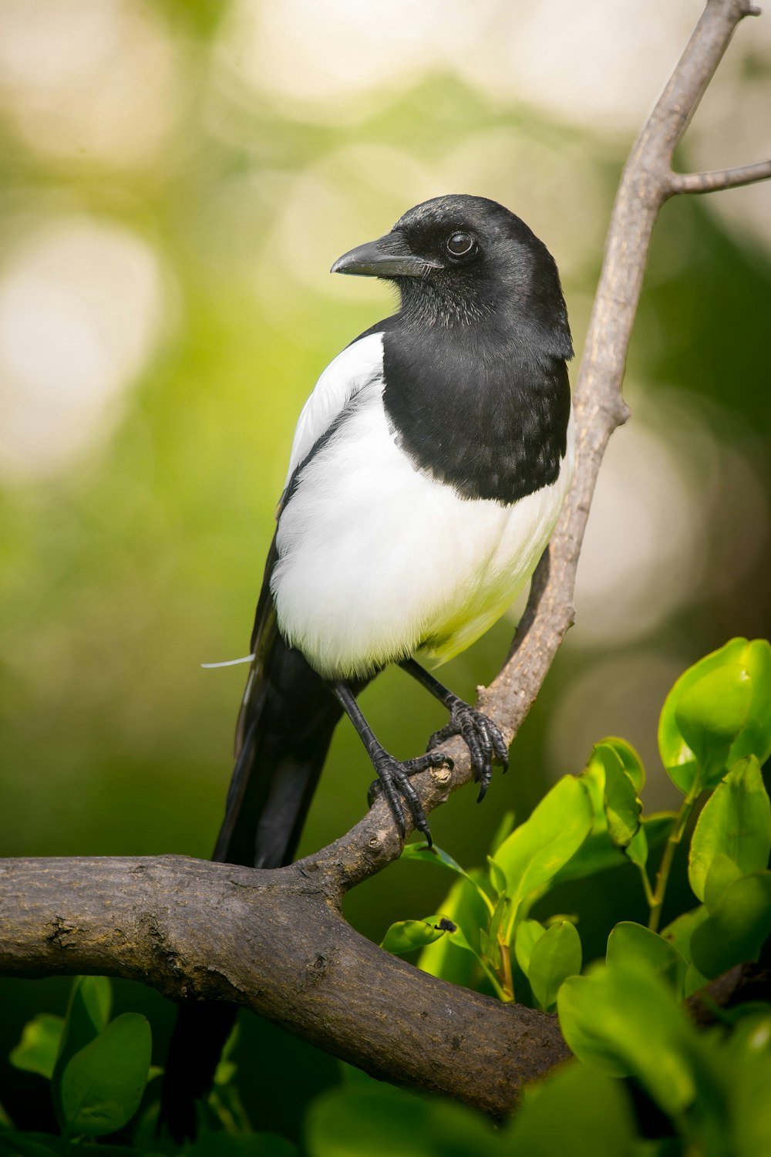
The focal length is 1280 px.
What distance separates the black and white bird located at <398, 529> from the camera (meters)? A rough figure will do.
About 0.42 meters
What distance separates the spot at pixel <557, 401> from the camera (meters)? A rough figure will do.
About 0.44 meters
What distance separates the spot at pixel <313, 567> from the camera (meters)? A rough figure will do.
About 0.45 meters
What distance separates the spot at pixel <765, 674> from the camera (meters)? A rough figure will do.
About 0.32 meters
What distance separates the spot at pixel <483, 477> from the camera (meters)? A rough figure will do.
About 0.42 meters
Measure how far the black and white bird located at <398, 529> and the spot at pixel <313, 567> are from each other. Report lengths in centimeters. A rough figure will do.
About 4 centimeters
